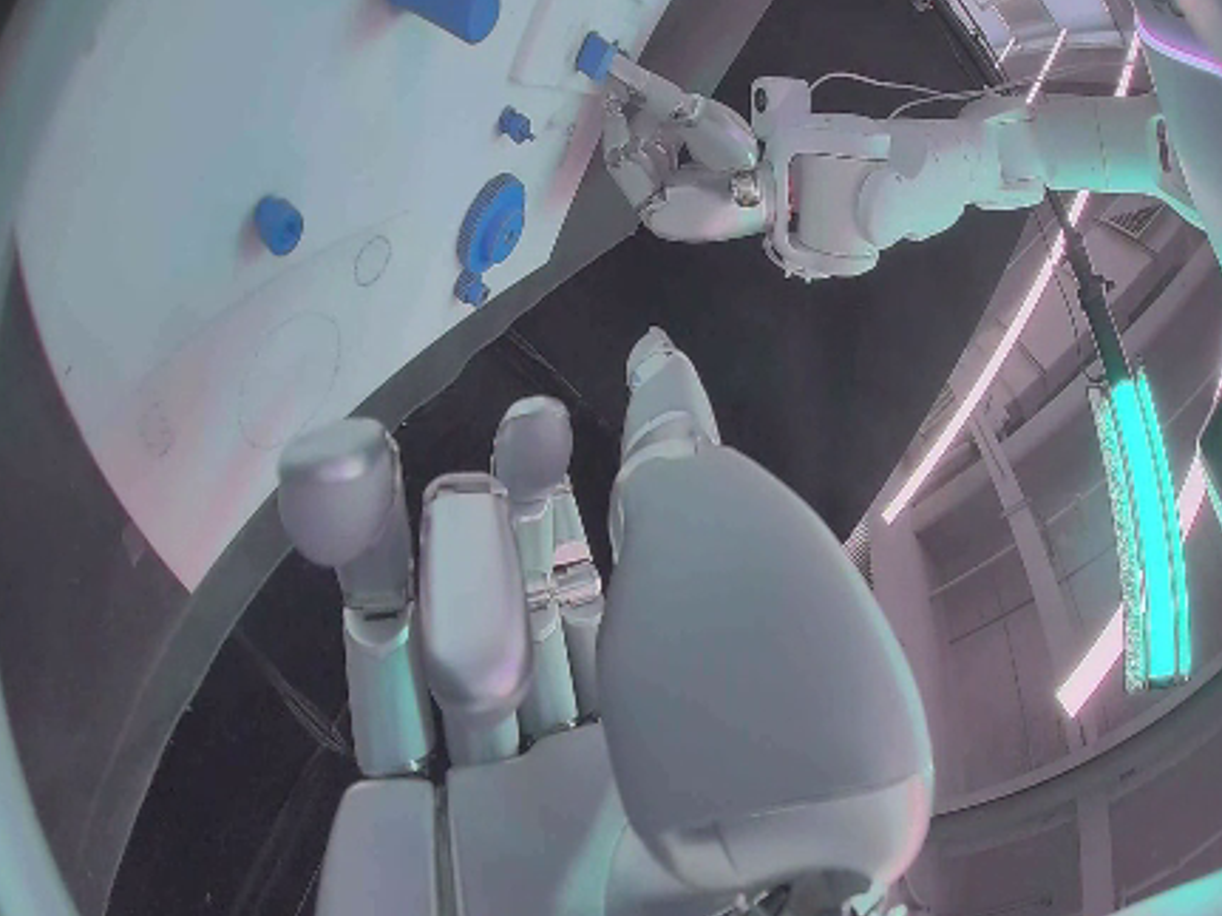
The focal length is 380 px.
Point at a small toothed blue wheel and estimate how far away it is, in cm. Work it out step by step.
Position in the image: (494, 222)
Edges: (471, 269), (516, 178)
Span in pixels = √((516 − 471)² + (269 − 178)²) = 102 px
Real span ≈ 5.9 cm
Depth = focal length × real span ÷ span in pixels = 380 × 5.9 ÷ 102 = 22.0 cm
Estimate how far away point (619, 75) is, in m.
0.213
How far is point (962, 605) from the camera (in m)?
2.115
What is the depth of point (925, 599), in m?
2.180
